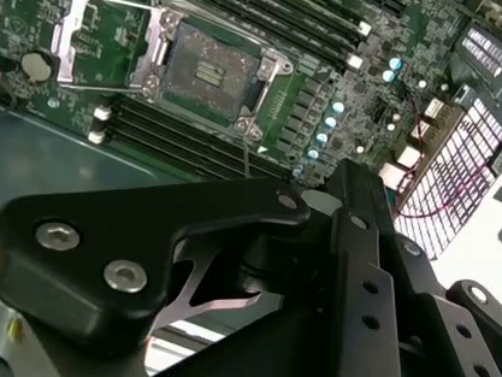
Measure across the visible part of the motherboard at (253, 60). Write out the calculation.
Physical size ≈ 31.4 cm
Edge pixels: (5, 60), (448, 60)
Size in the image = 448 − 5 = 443 px
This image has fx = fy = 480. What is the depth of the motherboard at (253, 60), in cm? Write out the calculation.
Depth = focal length × physical size / size in the image = 480 × 31.4 / 443 = 34.0 cm
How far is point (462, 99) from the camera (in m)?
0.315
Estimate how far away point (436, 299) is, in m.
0.100
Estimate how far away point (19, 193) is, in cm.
29.5
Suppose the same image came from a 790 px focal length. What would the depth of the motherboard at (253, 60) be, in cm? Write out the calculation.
Depth = focal length × physical size / size in the image = 790 × 31.4 / 443 = 56.0 cm
